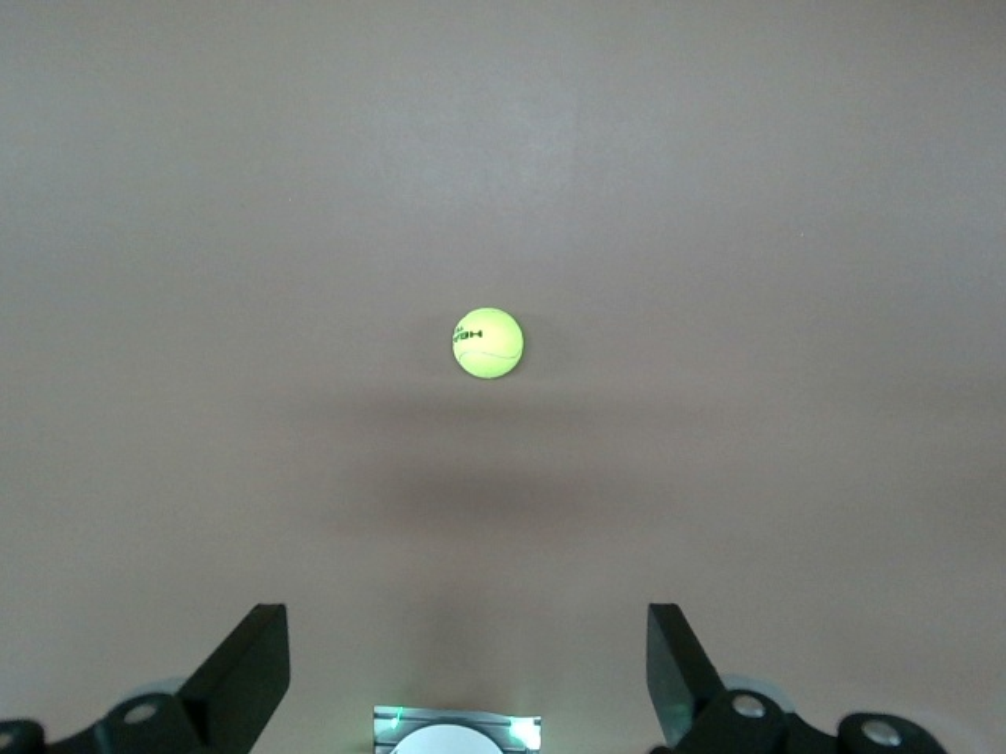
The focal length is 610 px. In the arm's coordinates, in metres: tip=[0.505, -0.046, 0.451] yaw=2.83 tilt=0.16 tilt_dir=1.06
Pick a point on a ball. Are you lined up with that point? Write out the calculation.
Ball: at (488, 343)
Spot straight below the gripper: (510, 345)
Error right in the image ≈ -0.019 m
Error up in the image ≈ 0.003 m
Image right, in the arm's axes = (cos(yaw), sin(yaw)) = (cos(2.83), sin(2.83)) = (-0.952, 0.307)
Image up, in the arm's axes = (-sin(yaw), cos(yaw)) = (-0.307, -0.952)
Move = error right · image right + error up · image up = -0.019 · (-0.952, 0.307) + 0.003 · (-0.307, -0.952) = (0.017, -0.009) m
Target = tip + move = (0.505, -0.046) + (0.017, -0.009) = (0.522, -0.055) m
Length of the move = √(0.017² + (-0.009)²) = 0.019 m
Lined up (within 0.02 m)? 0.019 < 0.02, so yes
